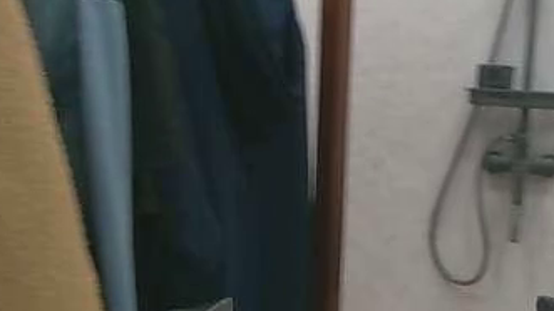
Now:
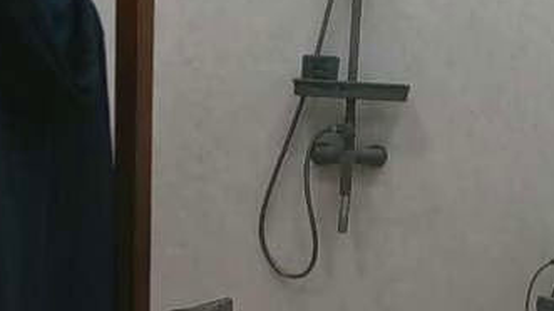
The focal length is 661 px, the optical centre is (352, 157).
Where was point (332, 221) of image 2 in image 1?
[503, 230]
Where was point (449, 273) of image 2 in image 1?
out of view
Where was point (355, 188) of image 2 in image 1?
[527, 197]
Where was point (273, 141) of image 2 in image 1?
[445, 149]
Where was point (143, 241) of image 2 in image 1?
[336, 240]
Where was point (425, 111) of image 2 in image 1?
out of view
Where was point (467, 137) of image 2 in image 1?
out of view
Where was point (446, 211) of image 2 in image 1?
out of view
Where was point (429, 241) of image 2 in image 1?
out of view
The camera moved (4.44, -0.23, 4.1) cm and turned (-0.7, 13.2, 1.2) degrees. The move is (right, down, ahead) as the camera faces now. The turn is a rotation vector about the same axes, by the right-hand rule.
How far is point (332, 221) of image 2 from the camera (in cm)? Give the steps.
Match in image 1: (503, 230)
Lens distortion: small
With the camera's turn undone = (503, 230) rotated by (0.7, -13.2, -1.2) degrees = (349, 219)
Parallax in x = 349 - 332 = 17 px
Pixels from centre = 349 - 352 = -3 px
Depth = (focal length * move right - pixels from centre * move ahead) / parallax = (661 * 4.44 - (-3) * 4.1) / 17 = (2934.84 - (-12.3)) / 17 = 2947.14 / 17 = 173.4 cm
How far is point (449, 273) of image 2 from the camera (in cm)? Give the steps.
Match in image 1: out of view, so can't triangulate
Depth by eye: about 173.6 cm
